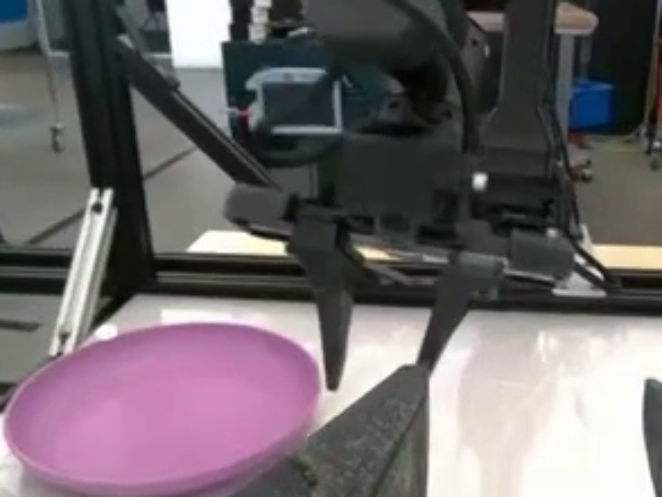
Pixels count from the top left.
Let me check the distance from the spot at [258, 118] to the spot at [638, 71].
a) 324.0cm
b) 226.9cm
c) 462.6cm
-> b
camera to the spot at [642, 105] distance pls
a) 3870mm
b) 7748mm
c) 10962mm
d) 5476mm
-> a
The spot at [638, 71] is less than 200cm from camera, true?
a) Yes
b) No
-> b
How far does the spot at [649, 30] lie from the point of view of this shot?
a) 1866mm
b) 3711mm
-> b
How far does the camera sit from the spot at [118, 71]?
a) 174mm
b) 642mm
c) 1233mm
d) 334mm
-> b
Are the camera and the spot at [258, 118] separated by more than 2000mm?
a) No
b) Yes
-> b
